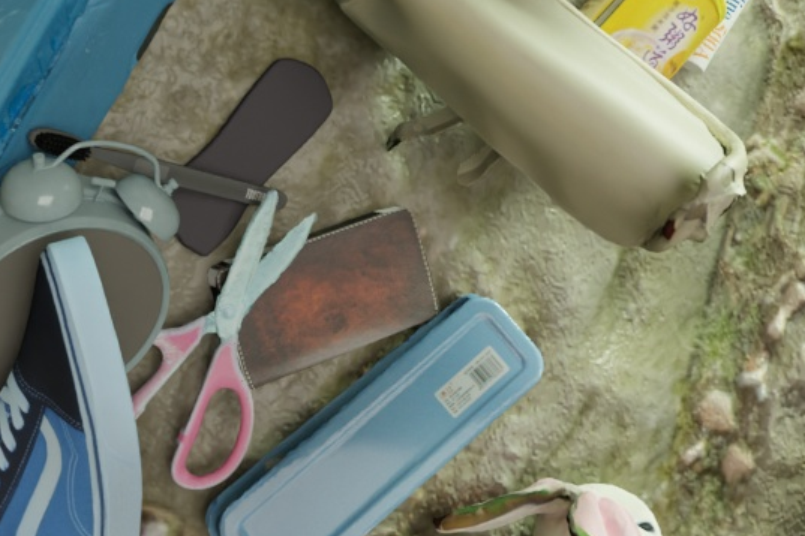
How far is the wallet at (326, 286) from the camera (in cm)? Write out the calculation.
Edge pixels: (240, 339), (428, 267)
True size parallel to the image plane ≈ 11.4 cm
Apparent size = sqrt((428 - 240)^2 + (339 - 267)^2) = 201 px
Focal length ≈ 1380 px
Depth = focal length * true size / apparent size = 1380 * 11.4 / 201 = 78.3 cm
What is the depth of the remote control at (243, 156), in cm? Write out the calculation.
Edge pixels: (317, 70), (176, 239)
True size parallel to the image plane ≈ 12.3 cm
Apparent size = sqrt((317 - 176)^2 + (239 - 70)^2) = 220 px
Depth = focal length * true size / apparent size = 1380 * 12.3 / 220 = 77.2 cm
